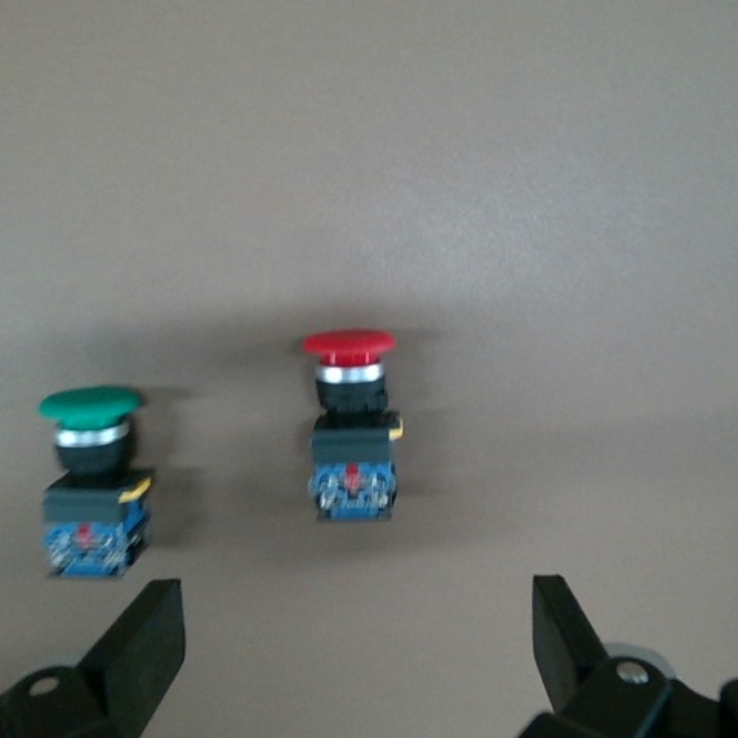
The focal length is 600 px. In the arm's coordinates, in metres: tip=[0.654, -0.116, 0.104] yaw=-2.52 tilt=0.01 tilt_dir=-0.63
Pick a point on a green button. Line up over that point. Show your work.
Green button: at (94, 478)
Spot straight below the gripper: (370, 486)
Gap right in the image: about -0.122 m
Gap up in the image: about 0.004 m
Image right, in the arm's axes = (cos(yaw), sin(yaw)) = (cos(-2.52), sin(-2.52)) = (-0.813, -0.582)
Image up, in the arm's axes = (-sin(yaw), cos(yaw)) = (0.582, -0.813)
Move = gap right * image right + gap up * image up = -0.122 * (-0.813, -0.582) + 0.004 * (0.582, -0.813) = (0.102, 0.068) m
Target = tip + move = (0.654, -0.116) + (0.102, 0.068) = (0.756, -0.048) m
Distance to move = sqrt(0.102^2 + 0.068^2) = 0.123 m
Already lined up (within 0.02 m)? 0.123 >= 0.02, so no
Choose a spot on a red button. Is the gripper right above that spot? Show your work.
Red button: at (352, 437)
Spot straight below the gripper: (370, 486)
Gap right in the image: about -0.008 m
Gap up in the image: about 0.022 m
Image right, in the arm's axes = (cos(yaw), sin(yaw)) = (cos(-2.52), sin(-2.52)) = (-0.813, -0.582)
Image up, in the arm's axes = (-sin(yaw), cos(yaw)) = (0.582, -0.813)
Move = gap right * image right + gap up * image up = -0.008 * (-0.813, -0.582) + 0.022 * (0.582, -0.813) = (0.019, -0.013) m
Target = tip + move = (0.654, -0.116) + (0.019, -0.013) = (0.673, -0.129) m
Distance to move = sqrt(0.019^2 + (-0.013)^2) = 0.023 m
Lined up (within 0.02 m)? 0.023 >= 0.02, so no
